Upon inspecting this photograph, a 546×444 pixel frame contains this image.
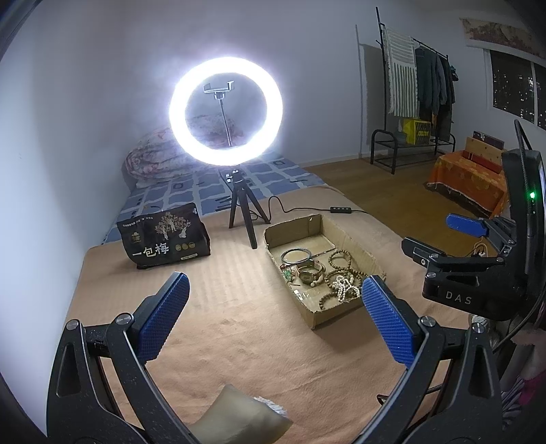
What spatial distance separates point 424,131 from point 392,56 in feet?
2.905

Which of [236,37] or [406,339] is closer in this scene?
[406,339]

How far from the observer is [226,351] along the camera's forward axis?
1.028ft

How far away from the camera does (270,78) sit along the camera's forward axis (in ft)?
1.274

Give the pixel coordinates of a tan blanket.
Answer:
(238, 341)

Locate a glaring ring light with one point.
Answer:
(224,111)

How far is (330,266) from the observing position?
46.1 cm

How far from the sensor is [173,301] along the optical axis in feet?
0.305

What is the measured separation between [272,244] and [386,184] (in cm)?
144.6

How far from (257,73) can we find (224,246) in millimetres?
449

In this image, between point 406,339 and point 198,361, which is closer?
point 406,339

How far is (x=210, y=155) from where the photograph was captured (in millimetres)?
470

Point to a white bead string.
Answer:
(346, 287)

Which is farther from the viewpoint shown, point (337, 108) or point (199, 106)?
point (337, 108)

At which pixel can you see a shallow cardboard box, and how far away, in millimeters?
(339, 310), 323 millimeters

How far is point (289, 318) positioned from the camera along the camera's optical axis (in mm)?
365

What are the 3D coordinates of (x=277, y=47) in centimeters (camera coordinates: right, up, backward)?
(4.0, 147.0, -132.2)

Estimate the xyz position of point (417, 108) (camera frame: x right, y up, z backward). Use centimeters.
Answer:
(156.9, 121.1, -162.8)

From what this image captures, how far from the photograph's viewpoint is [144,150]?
1.003 metres

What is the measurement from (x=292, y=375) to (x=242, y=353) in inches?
3.76

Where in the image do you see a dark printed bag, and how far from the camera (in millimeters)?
[163, 237], 494 millimeters

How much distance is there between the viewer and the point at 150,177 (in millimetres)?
1097
